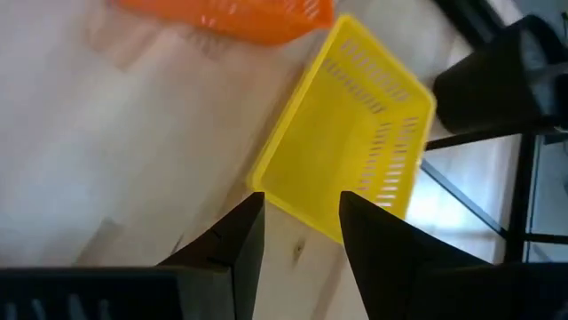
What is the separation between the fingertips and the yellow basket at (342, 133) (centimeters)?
about 16.8 centimeters
